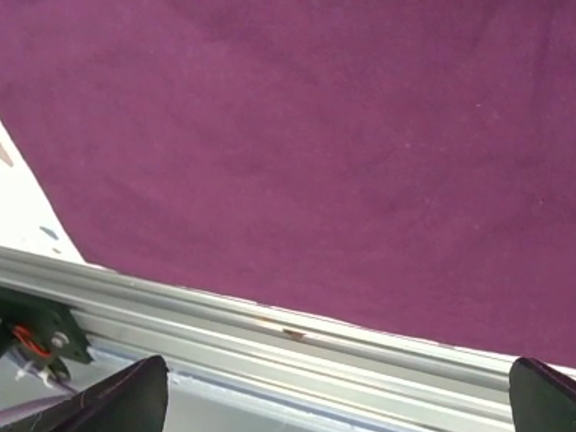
How far are the pincers' tips from the cloth @ (497, 137)?
Answer: Around 0.121 m
